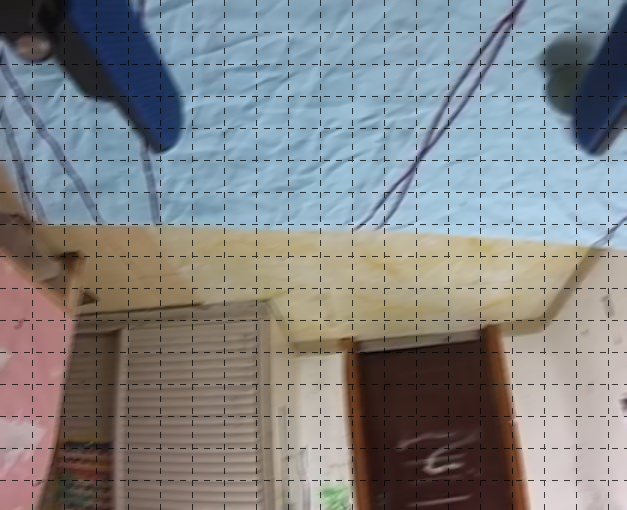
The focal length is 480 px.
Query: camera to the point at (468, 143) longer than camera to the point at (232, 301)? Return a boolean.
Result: false
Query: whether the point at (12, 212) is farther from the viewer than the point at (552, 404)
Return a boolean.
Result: false
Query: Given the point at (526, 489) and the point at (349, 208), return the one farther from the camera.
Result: the point at (526, 489)
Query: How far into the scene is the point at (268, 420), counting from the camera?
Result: 6.3 feet
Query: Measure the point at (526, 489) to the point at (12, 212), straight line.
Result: 8.8 feet
